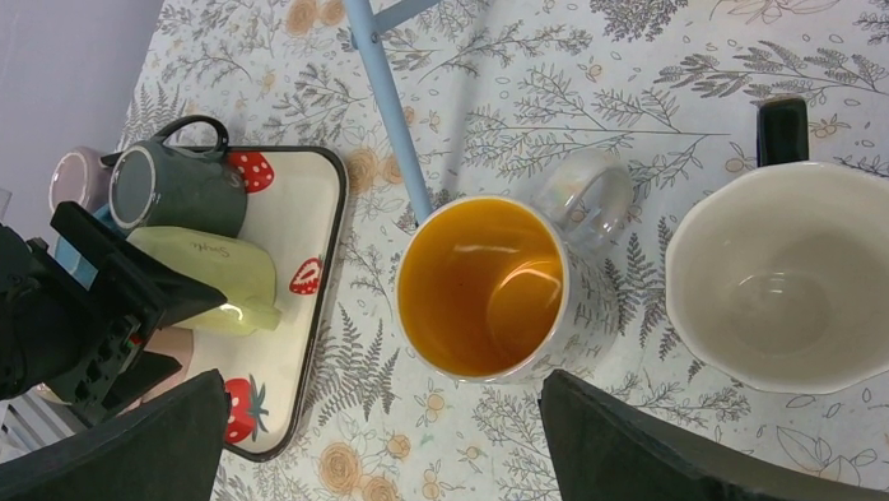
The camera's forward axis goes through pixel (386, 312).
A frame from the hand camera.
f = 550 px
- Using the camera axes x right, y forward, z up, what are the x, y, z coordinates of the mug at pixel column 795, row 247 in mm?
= (195, 260, 31)
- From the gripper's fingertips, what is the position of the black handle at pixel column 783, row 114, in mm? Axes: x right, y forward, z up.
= (153, 59, 94)
